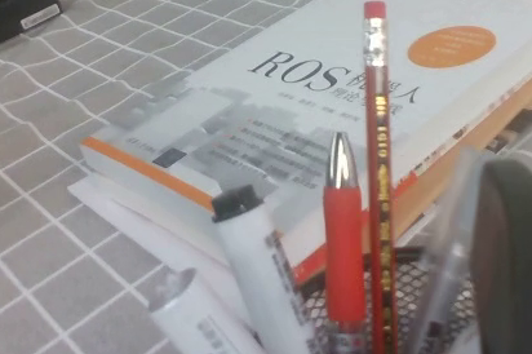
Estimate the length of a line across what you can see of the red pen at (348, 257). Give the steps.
True size ≈ 1.1 cm
Edge pixels: (326, 258), (361, 257)
Apparent size = sqrt((361 - 326)^2 + (258 - 257)^2) = 35 px
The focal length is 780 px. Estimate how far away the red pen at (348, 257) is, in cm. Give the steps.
Distance = focal length * true size / apparent size = 780 * 1.1 / 35 = 24.5 cm
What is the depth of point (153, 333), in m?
0.37
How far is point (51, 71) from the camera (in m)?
0.68
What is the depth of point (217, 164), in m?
0.41
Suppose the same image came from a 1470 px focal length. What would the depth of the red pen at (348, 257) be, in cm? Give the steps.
Distance = focal length * true size / apparent size = 1470 * 1.1 / 35 = 46.2 cm
